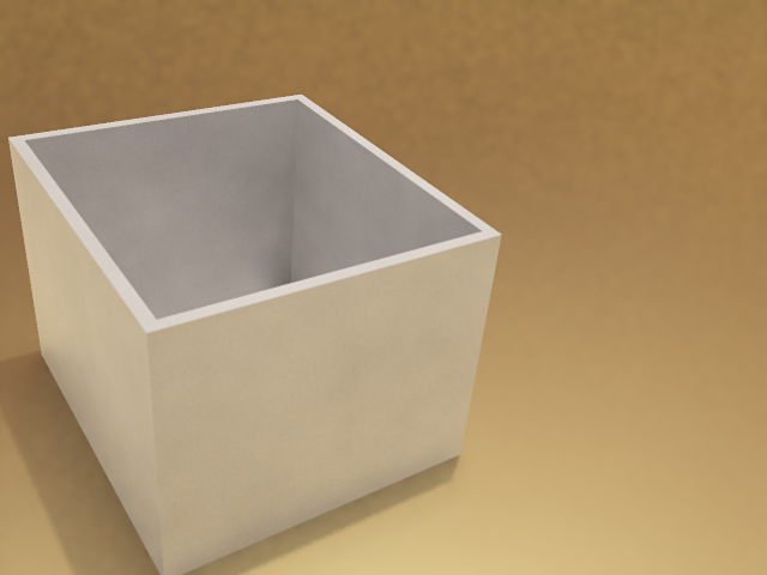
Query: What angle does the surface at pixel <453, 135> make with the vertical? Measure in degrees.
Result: 90
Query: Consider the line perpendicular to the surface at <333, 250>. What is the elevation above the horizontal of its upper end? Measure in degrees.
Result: 0
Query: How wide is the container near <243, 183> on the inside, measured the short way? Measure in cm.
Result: 8.7
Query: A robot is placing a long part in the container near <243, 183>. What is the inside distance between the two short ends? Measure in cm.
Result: 9.7
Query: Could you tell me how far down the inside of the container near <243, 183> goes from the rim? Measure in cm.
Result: 7.3
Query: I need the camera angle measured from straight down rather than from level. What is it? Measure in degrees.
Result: 57
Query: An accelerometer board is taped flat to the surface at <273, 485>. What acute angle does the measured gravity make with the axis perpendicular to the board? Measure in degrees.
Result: 90
